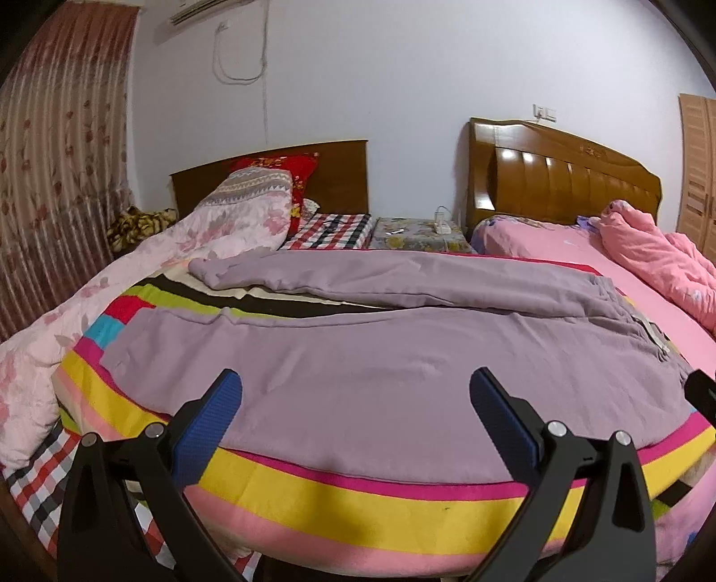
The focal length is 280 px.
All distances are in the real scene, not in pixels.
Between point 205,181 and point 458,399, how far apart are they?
6.663 ft

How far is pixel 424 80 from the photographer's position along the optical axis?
1.22m

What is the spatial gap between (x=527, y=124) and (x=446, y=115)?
50.6cm

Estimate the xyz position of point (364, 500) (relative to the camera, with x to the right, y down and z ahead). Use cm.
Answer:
(0.6, 15.4, 16.5)

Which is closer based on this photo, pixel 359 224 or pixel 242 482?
pixel 242 482

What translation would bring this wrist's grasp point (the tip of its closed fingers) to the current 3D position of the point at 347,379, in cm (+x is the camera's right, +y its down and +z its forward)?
(-0.8, 5.2, 14.5)

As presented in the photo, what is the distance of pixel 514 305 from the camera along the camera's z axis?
36.1 cm

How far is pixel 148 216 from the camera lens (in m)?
1.53

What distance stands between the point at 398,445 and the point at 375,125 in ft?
5.39

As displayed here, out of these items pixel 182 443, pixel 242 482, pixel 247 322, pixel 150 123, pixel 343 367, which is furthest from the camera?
pixel 150 123

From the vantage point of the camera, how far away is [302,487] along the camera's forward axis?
0.575ft

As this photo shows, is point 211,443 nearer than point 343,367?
Yes

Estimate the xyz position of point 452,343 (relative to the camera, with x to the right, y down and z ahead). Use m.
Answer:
(0.116, 0.058, 0.316)

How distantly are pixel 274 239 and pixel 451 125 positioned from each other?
47.27 inches

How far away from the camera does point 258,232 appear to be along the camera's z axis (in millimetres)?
1101

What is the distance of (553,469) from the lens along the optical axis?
46 millimetres

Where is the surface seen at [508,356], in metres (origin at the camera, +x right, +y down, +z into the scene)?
(0.181, 0.073, 0.288)

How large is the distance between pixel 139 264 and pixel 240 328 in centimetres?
102.4

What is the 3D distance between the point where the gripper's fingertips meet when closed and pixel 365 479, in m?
0.12

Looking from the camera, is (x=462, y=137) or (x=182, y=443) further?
(x=462, y=137)

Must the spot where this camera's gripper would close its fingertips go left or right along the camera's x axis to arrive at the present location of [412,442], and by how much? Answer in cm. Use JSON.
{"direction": "right", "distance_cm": 4.8}

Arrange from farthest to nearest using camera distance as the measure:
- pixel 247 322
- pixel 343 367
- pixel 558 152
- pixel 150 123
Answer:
pixel 150 123, pixel 558 152, pixel 247 322, pixel 343 367

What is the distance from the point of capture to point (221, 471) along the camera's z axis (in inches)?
7.13

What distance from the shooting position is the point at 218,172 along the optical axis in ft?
5.22

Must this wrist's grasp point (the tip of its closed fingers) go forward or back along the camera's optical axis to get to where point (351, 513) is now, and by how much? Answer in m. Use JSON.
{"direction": "forward", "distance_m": 0.026}

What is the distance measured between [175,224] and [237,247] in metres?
0.66

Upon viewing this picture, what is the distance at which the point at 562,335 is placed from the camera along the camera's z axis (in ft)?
1.00
